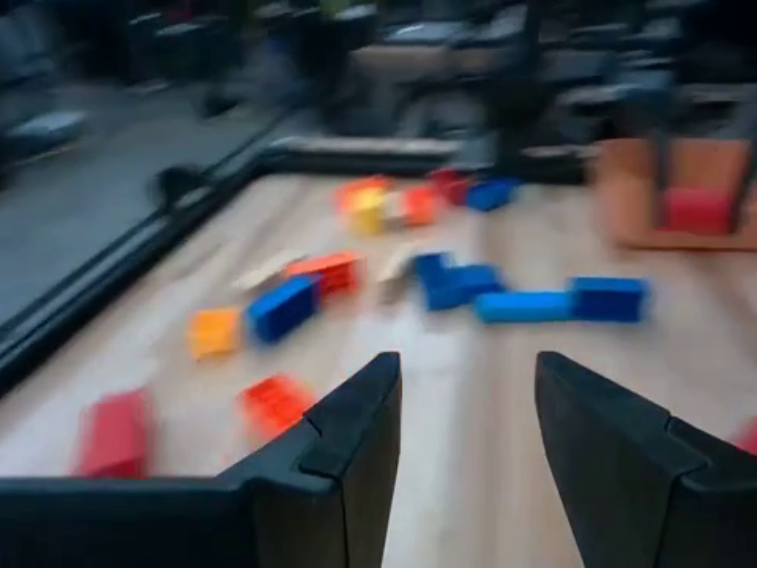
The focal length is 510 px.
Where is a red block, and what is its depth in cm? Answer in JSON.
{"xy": [119, 417], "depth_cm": 30.8}
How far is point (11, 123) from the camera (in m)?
3.78
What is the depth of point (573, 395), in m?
0.08
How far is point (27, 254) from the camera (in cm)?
247.9
